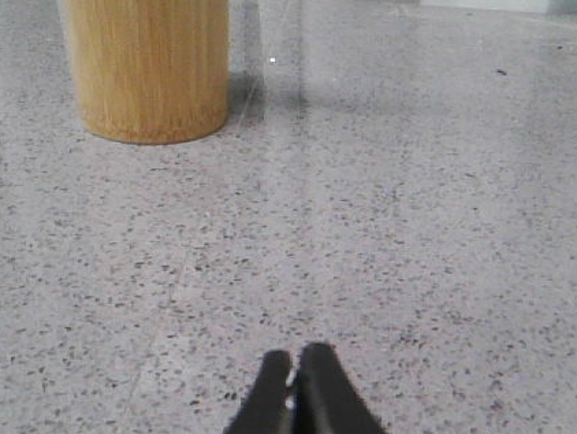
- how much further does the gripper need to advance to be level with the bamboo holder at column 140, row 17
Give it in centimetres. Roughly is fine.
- Roughly 22 cm.
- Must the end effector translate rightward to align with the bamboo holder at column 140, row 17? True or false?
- False.
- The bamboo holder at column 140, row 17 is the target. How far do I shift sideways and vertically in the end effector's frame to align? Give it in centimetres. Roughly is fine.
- Left: 8 cm, then up: 5 cm.
